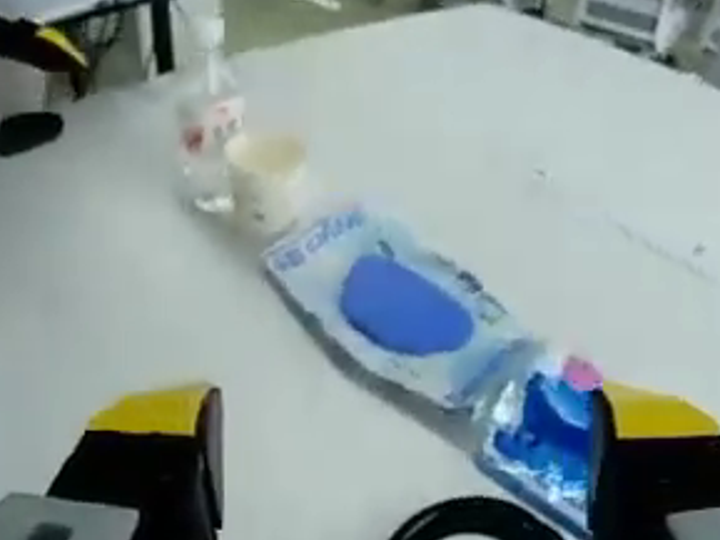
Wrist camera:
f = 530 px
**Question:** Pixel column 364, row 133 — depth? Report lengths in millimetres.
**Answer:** 610 millimetres

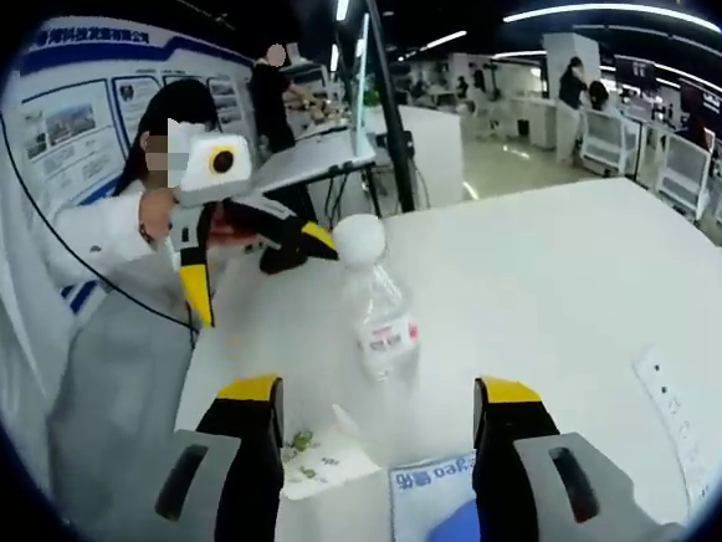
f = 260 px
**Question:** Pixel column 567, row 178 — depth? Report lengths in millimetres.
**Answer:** 2139 millimetres

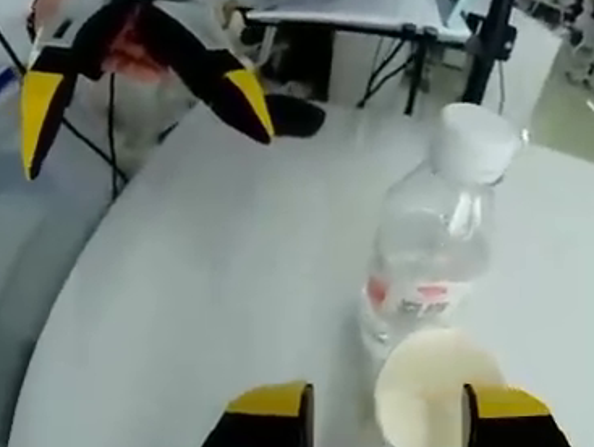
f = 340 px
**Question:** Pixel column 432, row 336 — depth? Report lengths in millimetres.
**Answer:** 153 millimetres

